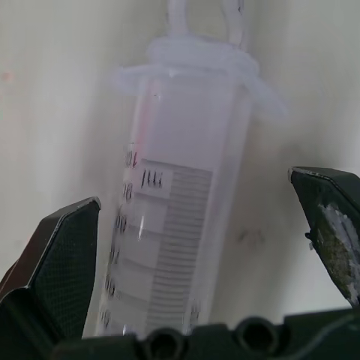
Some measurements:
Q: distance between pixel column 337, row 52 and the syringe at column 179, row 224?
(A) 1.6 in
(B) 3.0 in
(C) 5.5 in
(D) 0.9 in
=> B
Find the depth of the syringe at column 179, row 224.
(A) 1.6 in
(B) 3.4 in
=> B
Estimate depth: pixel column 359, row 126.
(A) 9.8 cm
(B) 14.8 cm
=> A
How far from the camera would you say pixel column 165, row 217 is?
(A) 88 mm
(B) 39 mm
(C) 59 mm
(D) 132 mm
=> A
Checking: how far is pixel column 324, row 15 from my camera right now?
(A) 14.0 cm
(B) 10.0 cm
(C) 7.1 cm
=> B
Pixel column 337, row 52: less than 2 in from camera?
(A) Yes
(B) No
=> B
